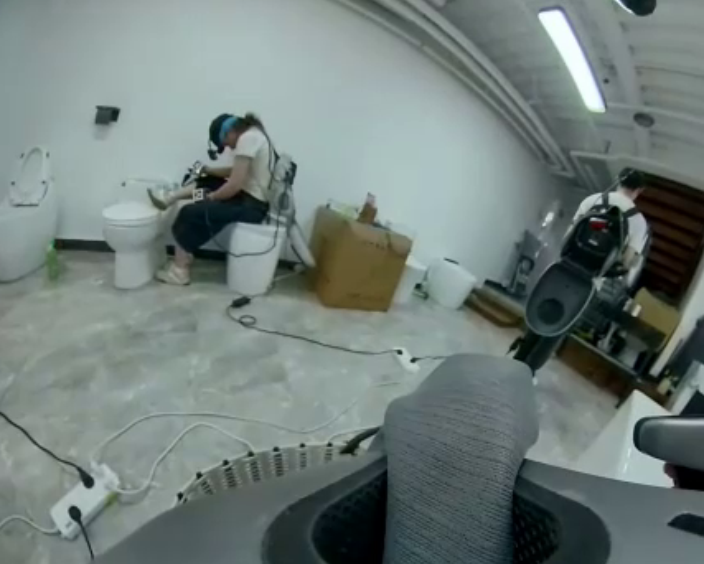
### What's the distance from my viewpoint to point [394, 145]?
Measured from the camera, point [394, 145] is 94.1 inches away.

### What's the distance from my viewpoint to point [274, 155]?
Measured from the camera, point [274, 155] is 61.6 inches away.

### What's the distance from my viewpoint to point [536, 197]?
Measured from the camera, point [536, 197] is 132.2 inches away.

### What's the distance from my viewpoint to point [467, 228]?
Measured from the camera, point [467, 228] is 121.6 inches away.

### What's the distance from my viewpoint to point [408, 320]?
Measured from the camera, point [408, 320] is 80.5 inches away.

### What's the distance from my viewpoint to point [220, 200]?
Measured from the camera, point [220, 200] is 60.6 inches away.

